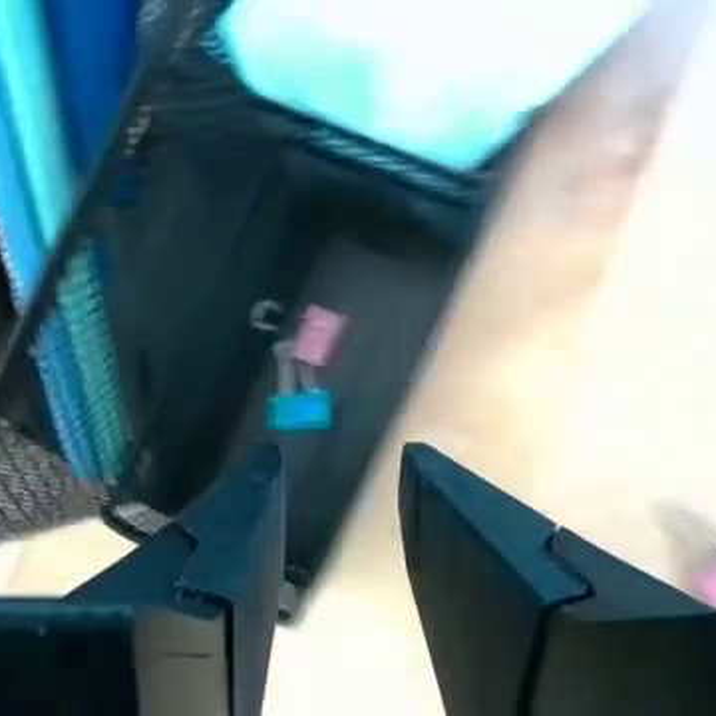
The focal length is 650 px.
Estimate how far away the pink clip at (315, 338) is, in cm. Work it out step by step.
Actual size ≈ 1.6 cm
Edge pixels: (304, 363), (328, 311)
Apparent size = √((328 - 304)² + (363 - 311)²) = 57 px
Depth = focal length · actual size / apparent size = 650 · 1.6 / 57 = 18.2 cm
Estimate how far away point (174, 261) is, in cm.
15.8
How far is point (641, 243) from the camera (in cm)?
16.8
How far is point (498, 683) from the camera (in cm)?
7.0
